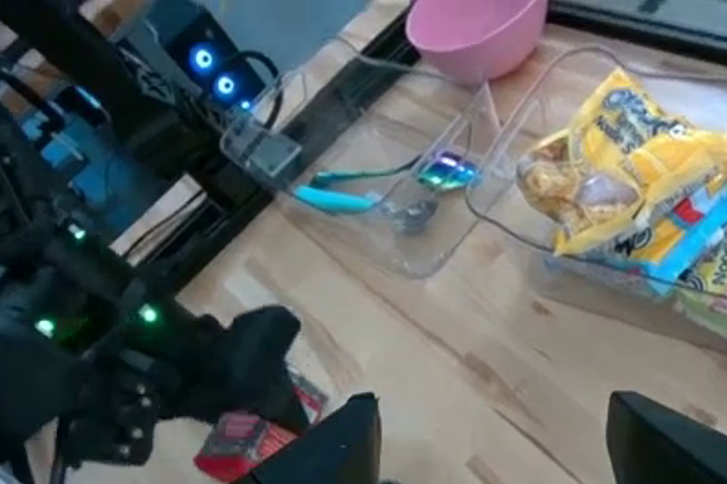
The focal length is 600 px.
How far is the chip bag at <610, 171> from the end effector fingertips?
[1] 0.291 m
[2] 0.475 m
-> 1
